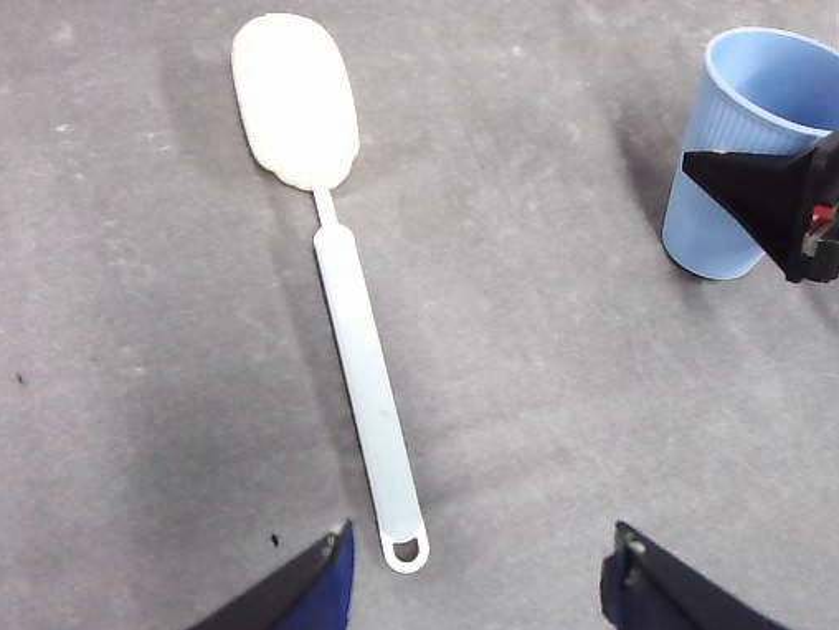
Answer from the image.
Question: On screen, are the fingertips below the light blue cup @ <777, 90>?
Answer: Yes.

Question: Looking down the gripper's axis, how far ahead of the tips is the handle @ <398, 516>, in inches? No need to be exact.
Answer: The handle @ <398, 516> is 7 in ahead.

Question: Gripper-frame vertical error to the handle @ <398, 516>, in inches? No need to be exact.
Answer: Go 3 in down.

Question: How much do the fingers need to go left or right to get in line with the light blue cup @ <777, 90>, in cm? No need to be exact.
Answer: I'd say 15 cm to the right.

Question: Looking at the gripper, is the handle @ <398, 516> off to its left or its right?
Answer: I'd say left.

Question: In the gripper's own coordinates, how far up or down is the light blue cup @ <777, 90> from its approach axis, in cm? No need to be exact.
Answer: It's 8 cm up.

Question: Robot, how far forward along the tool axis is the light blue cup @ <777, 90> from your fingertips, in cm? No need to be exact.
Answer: Approx. 31 cm.

